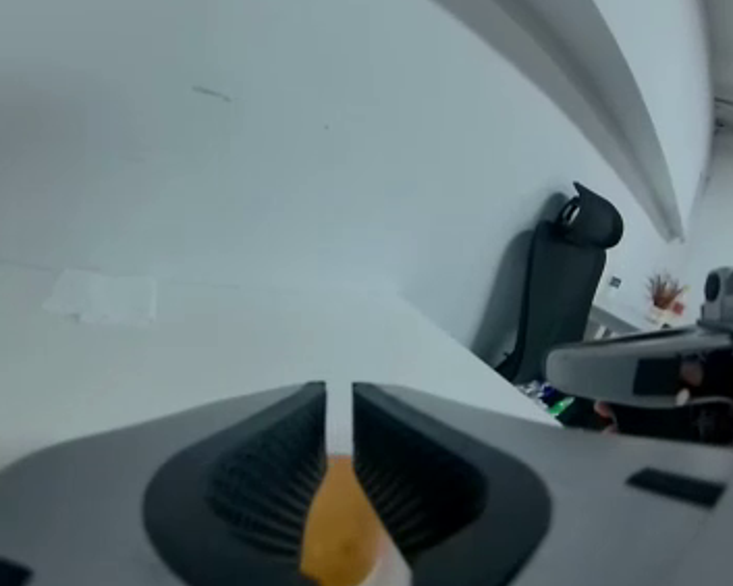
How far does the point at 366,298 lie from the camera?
60.1 cm

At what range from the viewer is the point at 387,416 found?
0.310 feet

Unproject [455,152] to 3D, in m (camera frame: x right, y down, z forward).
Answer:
(0.180, -0.272, 0.566)

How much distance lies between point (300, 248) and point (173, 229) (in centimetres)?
19.5

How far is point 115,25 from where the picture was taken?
0.706ft

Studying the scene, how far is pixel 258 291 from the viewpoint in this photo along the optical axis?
484mm

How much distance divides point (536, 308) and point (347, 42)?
0.792 m

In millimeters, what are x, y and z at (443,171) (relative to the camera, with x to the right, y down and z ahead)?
(153, -234, 572)

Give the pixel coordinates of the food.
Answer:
(341, 530)

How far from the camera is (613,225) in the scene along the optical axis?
87.5cm

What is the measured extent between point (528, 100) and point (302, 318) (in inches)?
27.49

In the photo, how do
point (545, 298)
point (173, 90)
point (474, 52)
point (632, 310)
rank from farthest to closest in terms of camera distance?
point (632, 310) → point (545, 298) → point (474, 52) → point (173, 90)

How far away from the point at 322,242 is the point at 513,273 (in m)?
0.646

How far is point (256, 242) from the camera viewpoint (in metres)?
0.451

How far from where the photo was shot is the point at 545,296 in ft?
2.729

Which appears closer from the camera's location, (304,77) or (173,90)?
(173,90)

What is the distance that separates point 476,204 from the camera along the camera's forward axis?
0.668 meters

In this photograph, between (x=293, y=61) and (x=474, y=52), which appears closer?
(x=293, y=61)
